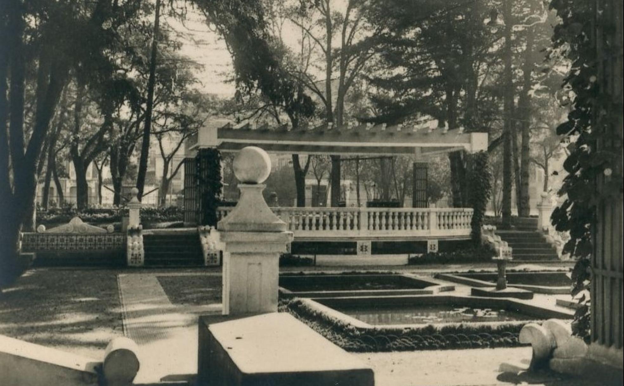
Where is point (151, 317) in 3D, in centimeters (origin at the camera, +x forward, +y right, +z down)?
(1111, -255, 197)

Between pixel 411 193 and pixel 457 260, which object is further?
pixel 411 193

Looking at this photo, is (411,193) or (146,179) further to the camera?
(146,179)

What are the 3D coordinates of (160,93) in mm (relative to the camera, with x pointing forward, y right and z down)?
(36750, -7959, -5242)

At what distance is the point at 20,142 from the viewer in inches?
650

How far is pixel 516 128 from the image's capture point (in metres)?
35.2

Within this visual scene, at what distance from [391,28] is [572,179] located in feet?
86.5

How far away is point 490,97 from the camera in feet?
105

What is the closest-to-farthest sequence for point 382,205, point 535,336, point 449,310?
point 535,336 < point 449,310 < point 382,205

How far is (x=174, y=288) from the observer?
15.0 metres

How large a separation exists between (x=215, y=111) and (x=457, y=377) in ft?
115

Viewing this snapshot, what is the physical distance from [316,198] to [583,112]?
132 feet

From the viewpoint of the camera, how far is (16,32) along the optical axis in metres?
15.0

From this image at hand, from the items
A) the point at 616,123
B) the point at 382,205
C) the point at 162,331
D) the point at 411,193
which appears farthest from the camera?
the point at 411,193

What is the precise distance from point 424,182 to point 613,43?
918 inches

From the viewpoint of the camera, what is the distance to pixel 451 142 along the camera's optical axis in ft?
78.1

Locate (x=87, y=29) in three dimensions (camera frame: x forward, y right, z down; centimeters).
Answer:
(1507, -484, -351)

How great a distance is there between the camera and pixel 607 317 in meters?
4.58

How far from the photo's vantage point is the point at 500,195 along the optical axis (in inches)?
2491

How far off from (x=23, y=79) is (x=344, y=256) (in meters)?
10.4

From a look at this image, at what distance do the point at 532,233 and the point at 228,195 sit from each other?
34.6 meters

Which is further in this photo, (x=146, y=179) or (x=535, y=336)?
(x=146, y=179)

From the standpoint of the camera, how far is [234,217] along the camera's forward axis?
6.54 metres
